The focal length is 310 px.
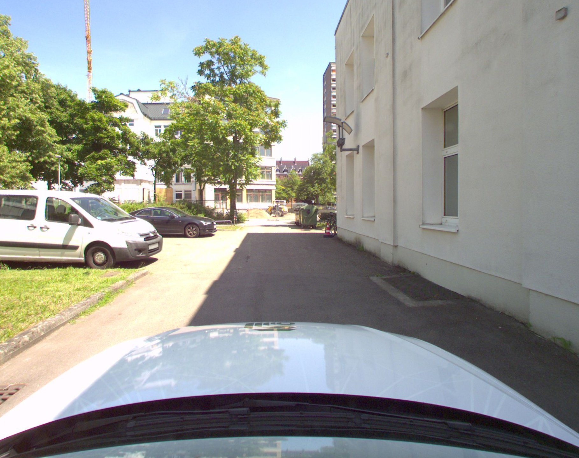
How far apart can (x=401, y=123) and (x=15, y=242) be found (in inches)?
367

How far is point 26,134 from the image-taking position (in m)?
18.2

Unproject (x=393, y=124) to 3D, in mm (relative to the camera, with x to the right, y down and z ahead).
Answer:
(2408, -2430, 7259)

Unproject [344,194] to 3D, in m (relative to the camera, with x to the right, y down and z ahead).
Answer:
(2.08, -1.33, 12.02)

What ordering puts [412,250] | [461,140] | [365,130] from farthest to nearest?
1. [365,130]
2. [412,250]
3. [461,140]

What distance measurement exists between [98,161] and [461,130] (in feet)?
72.4

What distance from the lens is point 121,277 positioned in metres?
5.74

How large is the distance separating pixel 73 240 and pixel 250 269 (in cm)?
417

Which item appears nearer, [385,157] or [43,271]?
[43,271]

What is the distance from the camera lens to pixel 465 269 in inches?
197

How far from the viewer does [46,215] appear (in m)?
6.96

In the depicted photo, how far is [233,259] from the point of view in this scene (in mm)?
8422

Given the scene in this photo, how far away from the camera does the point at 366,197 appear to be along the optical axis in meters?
9.97

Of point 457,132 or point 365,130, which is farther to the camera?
point 365,130

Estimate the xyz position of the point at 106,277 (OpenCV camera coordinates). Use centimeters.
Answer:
(-347, 90, 568)

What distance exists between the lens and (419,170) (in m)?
6.25

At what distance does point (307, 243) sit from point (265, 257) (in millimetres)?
3216

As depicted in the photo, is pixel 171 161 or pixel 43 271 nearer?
pixel 43 271

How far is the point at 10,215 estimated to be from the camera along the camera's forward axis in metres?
7.00

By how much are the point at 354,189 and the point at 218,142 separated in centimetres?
1689

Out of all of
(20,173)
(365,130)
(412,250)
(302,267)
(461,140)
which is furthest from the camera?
(20,173)

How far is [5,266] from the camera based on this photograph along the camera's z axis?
21.1 feet

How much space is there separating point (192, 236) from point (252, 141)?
433 inches
